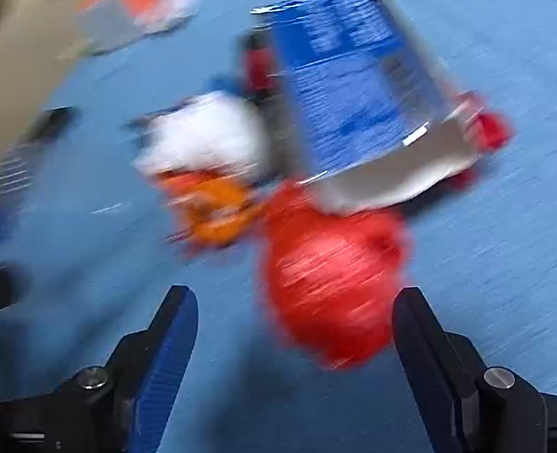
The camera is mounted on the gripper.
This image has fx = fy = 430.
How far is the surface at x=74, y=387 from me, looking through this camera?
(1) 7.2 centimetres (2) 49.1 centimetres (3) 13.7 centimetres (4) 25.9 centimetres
(1) 7.2 centimetres
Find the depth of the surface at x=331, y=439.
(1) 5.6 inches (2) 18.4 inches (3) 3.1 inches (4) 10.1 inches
(1) 5.6 inches
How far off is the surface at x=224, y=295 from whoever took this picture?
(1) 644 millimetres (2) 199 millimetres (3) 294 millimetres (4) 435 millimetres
(2) 199 millimetres
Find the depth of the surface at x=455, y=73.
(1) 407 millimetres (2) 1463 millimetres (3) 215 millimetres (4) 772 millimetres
(3) 215 millimetres
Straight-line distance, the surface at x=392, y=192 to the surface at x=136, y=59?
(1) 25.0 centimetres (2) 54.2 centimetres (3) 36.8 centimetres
(3) 36.8 centimetres
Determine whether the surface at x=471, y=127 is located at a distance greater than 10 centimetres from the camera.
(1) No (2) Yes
(2) Yes
